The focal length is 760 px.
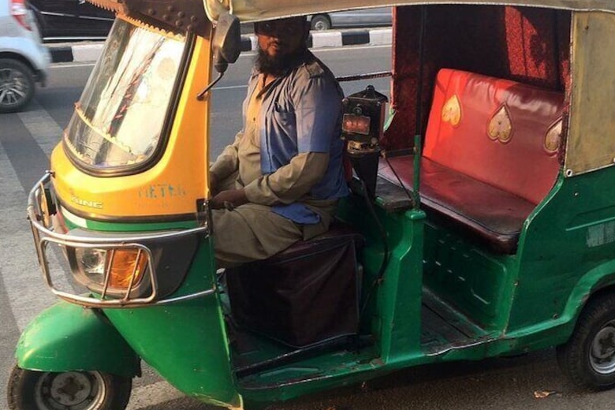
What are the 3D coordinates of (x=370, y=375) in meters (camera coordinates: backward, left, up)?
(-3.05, -0.25, -0.68)

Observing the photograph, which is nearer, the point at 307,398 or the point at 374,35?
the point at 307,398

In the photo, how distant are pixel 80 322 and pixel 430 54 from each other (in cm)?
257

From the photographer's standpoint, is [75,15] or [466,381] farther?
[75,15]

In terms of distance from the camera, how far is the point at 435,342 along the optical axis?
3240 millimetres

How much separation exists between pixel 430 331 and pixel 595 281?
75 centimetres

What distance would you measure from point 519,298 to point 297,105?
123cm

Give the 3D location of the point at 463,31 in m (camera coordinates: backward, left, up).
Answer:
(-4.37, -0.89, 1.00)

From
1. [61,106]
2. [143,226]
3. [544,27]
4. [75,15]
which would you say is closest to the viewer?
[143,226]

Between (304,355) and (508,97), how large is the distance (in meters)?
1.75

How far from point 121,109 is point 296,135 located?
0.67m

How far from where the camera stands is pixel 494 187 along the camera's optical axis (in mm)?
3896

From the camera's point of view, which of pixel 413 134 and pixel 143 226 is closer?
pixel 143 226

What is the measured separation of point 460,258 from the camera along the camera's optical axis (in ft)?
11.4

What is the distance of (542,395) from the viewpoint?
3530mm

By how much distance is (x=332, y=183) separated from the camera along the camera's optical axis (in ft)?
10.2

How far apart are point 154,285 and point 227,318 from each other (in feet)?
2.38

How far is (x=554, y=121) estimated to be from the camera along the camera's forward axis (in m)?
3.61

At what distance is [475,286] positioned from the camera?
3.39 metres

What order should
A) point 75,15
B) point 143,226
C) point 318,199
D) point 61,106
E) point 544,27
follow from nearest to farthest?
1. point 143,226
2. point 318,199
3. point 544,27
4. point 61,106
5. point 75,15

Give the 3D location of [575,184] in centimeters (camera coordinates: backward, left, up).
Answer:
(-309, -109, 8)

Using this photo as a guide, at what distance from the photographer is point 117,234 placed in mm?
2599

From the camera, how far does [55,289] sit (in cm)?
278
